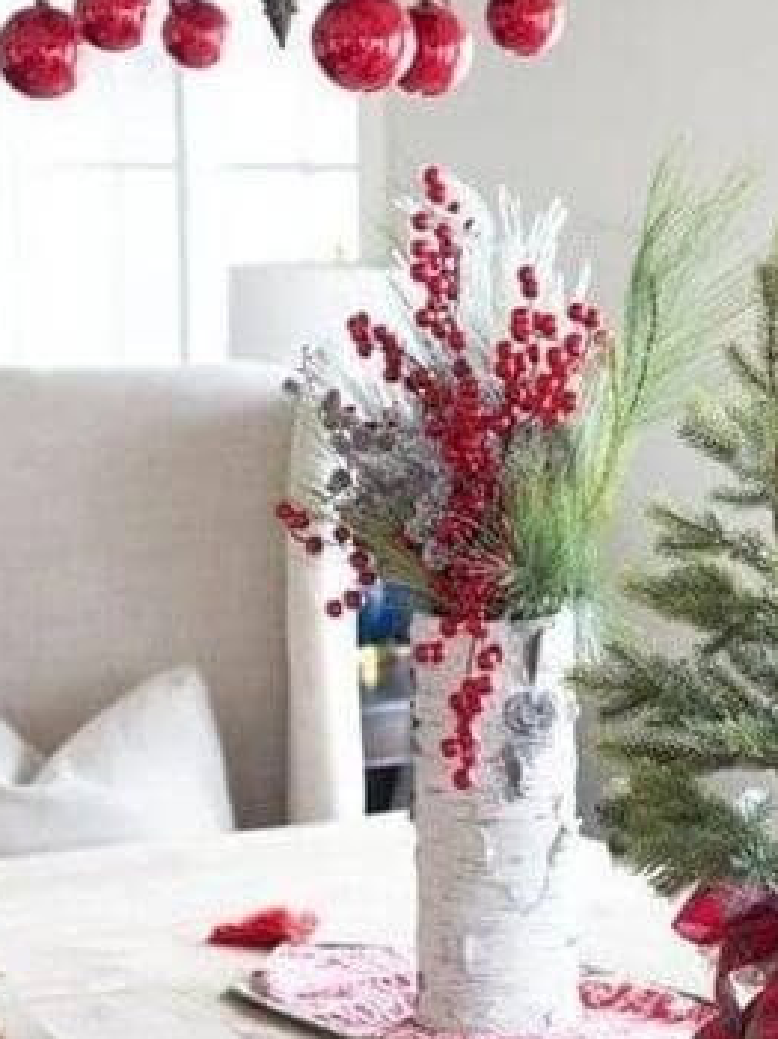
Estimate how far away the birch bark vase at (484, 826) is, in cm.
270.7
